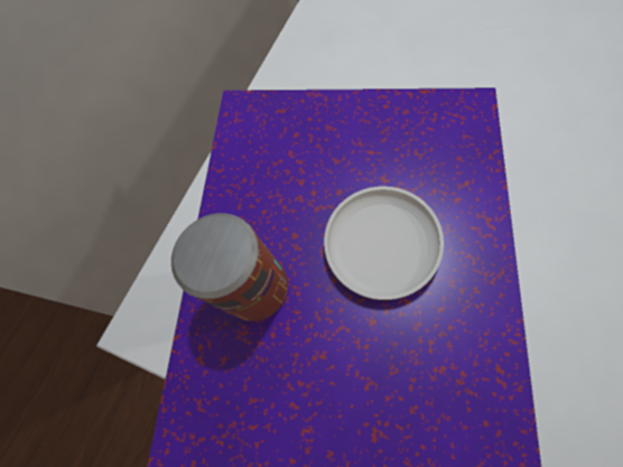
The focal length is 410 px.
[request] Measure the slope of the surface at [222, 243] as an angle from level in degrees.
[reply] roughly 0°
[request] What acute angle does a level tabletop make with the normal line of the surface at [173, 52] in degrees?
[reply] roughly 0°
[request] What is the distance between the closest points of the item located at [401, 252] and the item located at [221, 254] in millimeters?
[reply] roughly 44 mm
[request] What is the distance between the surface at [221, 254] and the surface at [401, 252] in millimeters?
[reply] roughly 186 mm
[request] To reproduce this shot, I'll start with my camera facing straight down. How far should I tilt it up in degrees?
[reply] roughly 22°
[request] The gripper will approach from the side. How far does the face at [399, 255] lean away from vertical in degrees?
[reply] roughly 90°
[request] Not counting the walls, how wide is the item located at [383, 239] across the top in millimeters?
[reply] roughly 110 mm
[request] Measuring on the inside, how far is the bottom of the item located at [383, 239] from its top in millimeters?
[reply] roughly 16 mm
